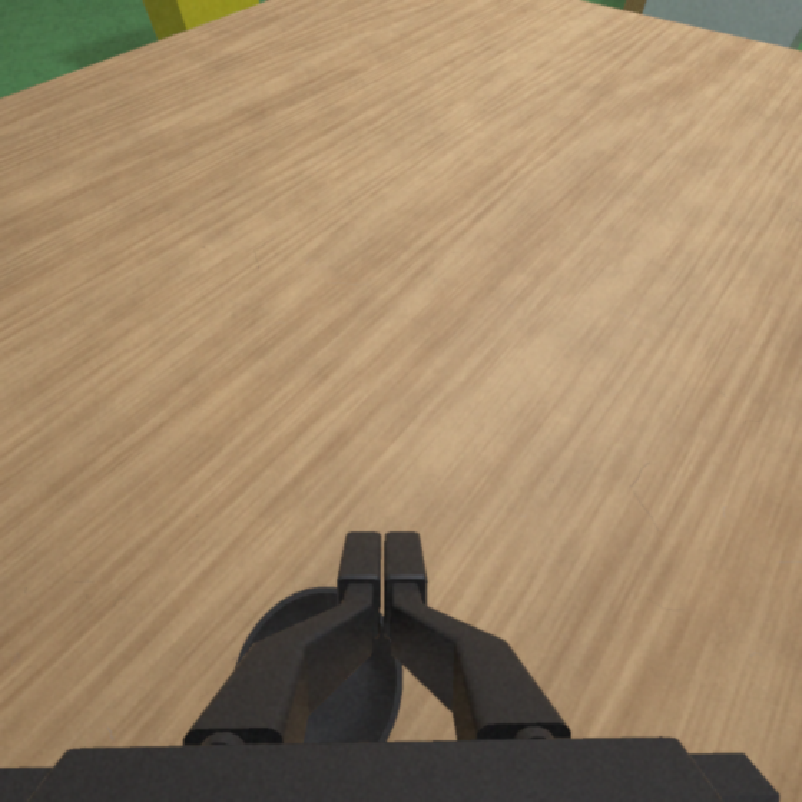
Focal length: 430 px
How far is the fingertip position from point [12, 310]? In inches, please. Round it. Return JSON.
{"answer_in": 16}
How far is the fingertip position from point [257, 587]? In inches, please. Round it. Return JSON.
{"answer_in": 6}
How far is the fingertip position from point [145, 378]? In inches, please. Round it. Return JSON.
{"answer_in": 11}
